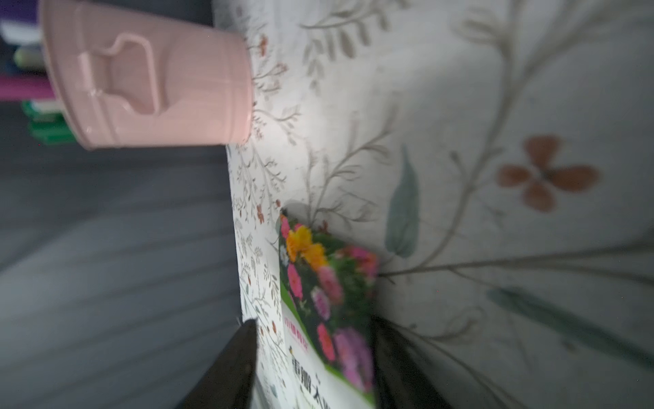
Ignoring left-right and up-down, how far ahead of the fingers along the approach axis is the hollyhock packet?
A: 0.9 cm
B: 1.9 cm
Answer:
A: 0.9 cm
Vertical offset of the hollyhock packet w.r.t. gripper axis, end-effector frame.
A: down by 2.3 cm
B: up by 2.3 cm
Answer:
B: up by 2.3 cm
